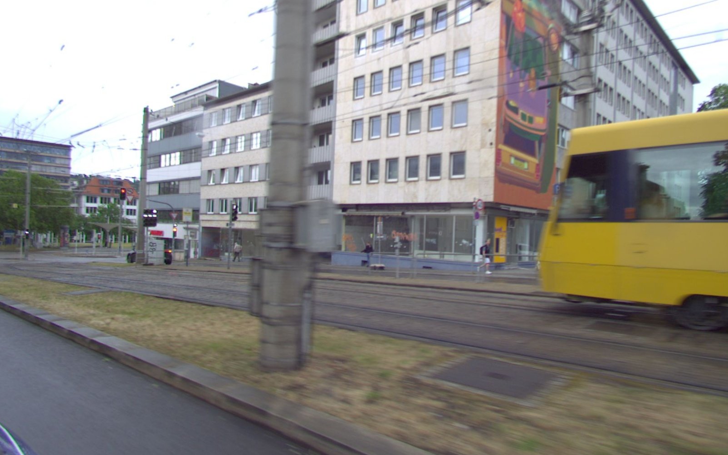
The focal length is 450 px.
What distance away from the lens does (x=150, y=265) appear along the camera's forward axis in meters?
28.9

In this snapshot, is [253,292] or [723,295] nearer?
[723,295]

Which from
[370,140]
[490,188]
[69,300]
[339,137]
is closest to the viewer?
[69,300]

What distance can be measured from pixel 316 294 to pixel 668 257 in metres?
7.84

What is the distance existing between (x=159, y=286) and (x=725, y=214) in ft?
46.7

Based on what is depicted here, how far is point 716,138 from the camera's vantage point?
669 cm

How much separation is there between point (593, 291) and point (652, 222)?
4.87ft

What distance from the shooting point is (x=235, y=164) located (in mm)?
41256

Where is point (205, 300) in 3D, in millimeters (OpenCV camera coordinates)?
(-3675, 1643, 10624)

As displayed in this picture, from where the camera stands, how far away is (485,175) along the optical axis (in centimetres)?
2332

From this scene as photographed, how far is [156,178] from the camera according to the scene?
5271cm

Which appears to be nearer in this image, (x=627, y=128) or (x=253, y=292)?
(x=627, y=128)

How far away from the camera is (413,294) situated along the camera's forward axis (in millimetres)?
11895

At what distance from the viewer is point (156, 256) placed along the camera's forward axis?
28459 mm

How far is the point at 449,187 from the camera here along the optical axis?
24782 mm

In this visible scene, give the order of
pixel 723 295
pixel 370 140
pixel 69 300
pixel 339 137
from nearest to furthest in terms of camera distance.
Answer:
pixel 723 295, pixel 69 300, pixel 370 140, pixel 339 137

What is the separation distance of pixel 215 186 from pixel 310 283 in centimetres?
3143

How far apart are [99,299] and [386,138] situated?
20.6 metres

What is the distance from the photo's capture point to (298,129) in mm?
4514

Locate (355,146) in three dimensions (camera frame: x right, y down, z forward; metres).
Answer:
(-0.55, -5.18, 29.87)

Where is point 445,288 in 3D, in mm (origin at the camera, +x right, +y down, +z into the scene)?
(2309, 1663, 12685)

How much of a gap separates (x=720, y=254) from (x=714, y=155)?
9.56 ft

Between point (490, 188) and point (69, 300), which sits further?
point (490, 188)
